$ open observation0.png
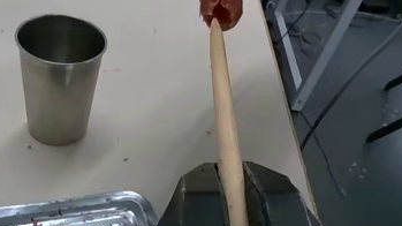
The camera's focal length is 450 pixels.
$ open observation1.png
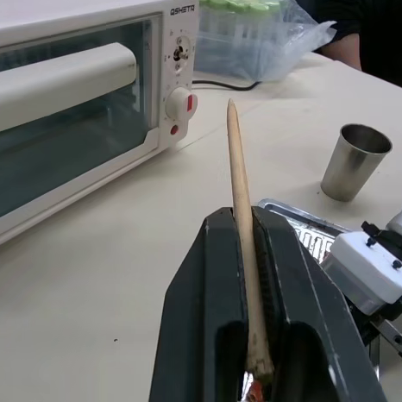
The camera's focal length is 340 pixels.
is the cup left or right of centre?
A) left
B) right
B) right
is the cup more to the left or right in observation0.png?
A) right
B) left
B) left
